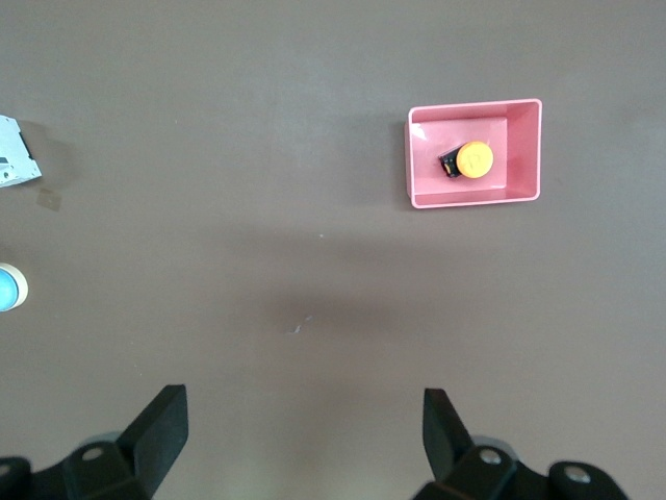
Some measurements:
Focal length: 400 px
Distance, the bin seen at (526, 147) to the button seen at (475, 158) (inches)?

approx. 3.3 inches

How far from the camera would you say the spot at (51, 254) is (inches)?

approx. 20.7 inches

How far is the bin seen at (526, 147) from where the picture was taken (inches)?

approx. 18.3 inches

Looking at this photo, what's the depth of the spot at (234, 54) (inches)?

approx. 18.9 inches

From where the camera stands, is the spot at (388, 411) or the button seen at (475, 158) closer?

the button seen at (475, 158)

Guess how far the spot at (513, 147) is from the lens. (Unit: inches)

approx. 19.3 inches

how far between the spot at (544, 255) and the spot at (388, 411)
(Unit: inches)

approx. 12.1 inches

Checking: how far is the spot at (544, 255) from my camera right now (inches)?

approx. 21.0 inches

